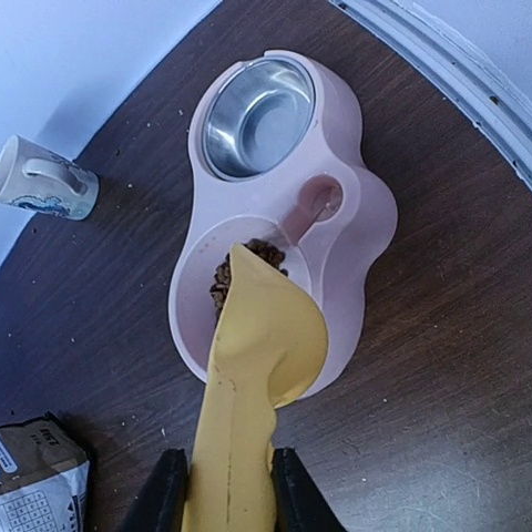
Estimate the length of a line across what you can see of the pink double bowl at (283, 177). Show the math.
Real size: about 16.0 cm
Edges: (192, 211), (393, 235)
Size in pixels = sqrt((393 - 192)^2 + (235 - 211)^2) = 202 px
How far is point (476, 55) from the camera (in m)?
0.245
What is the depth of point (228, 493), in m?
0.077
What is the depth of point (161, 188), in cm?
42.6
